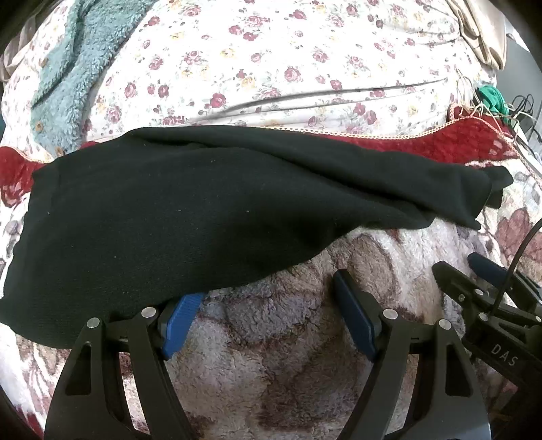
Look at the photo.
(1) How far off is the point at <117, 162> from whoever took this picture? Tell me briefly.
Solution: Roughly 17.7 cm.
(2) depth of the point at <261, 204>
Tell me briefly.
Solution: Maybe 12.5 cm.
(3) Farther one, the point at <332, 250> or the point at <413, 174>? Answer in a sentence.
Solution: The point at <413, 174> sits farther back.
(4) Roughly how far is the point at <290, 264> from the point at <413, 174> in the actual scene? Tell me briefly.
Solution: Around 15.7 cm.
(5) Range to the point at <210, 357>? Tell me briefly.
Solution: 8.4 cm or so.
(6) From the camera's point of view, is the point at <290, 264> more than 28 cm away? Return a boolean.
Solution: False
